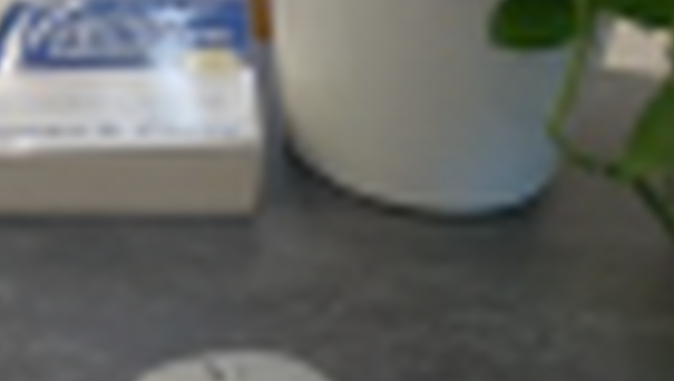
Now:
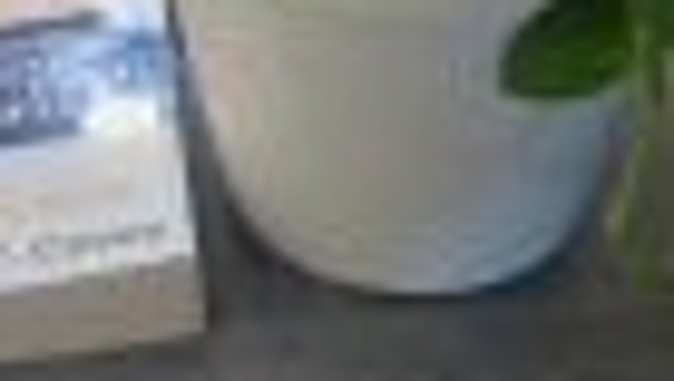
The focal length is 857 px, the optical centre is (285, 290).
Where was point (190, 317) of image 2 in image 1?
[249, 194]
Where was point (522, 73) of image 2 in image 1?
[504, 28]
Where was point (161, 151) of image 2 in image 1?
[240, 84]
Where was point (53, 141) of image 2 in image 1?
[156, 69]
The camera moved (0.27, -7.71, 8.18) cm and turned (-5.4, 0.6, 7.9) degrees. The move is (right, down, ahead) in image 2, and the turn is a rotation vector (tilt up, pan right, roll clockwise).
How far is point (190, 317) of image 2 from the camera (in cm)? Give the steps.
Same point in image 1: (249, 194)
Lens distortion: small
With the camera's turn undone = (249, 194) rotated by (5.4, -0.6, -7.9) degrees = (221, 118)
Shift in y = 118 − 317 = -199 px
Pixels from centre = 118 − 290 = -172 px
Depth = (focal length × move down − pixels from centre × move ahead) / shift = (857 × (-7.71) − (-172) × 8.18) / (-199) = (-6607.47 − (-1406.96)) / (-199) = -5200.51 / (-199) = 26.1 cm
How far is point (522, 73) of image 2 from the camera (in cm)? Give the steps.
Same point in image 1: (504, 28)
Lens distortion: too large to triangulate
Depth by eye ≈ 19.5 cm
